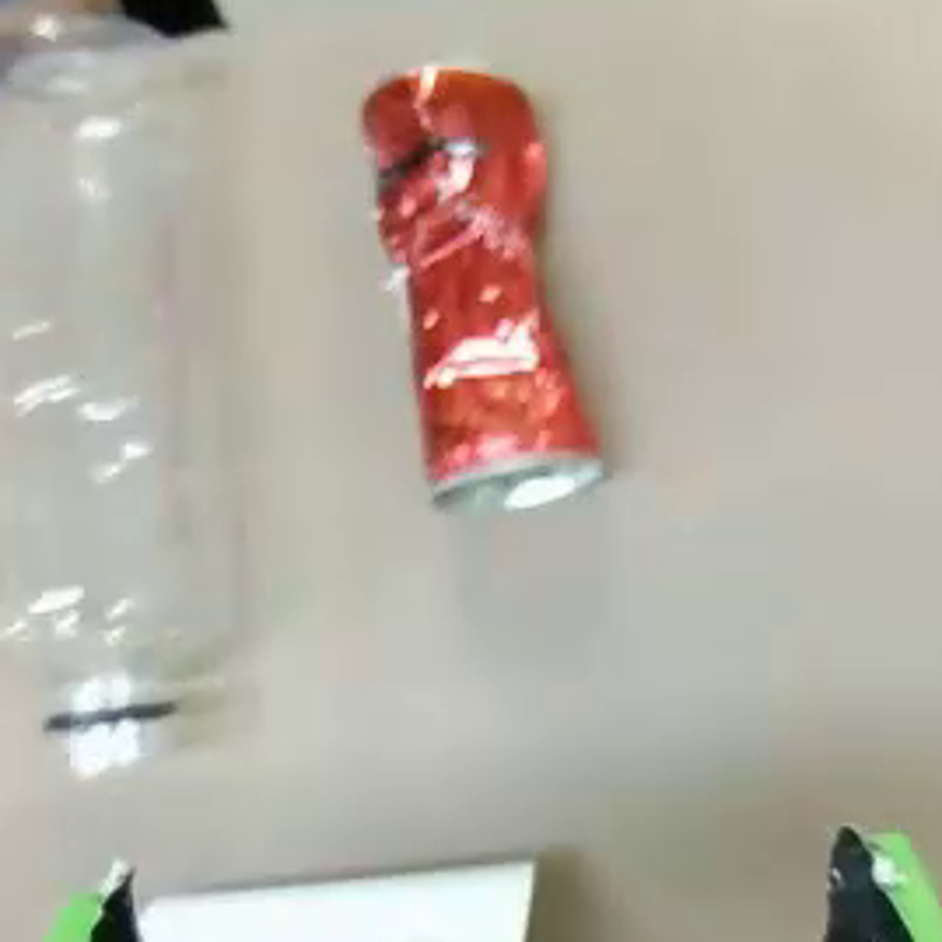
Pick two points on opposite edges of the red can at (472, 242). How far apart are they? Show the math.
Physical size ~ 13.7 cm
Endpoints: (440, 66), (522, 510)
Size in the image = sqrt((522 - 440)**2 + (510 - 66)**2) = 452 px
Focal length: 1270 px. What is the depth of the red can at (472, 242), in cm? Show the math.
Depth = focal length * physical size / size in the image = 1270 * 13.7 / 452 = 38.5 cm
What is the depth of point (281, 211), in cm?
40.4
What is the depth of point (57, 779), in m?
0.402
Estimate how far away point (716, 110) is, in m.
0.373
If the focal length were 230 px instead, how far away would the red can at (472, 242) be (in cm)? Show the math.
Depth = focal length * physical size / size in the image = 230 * 13.7 / 452 = 7.0 cm
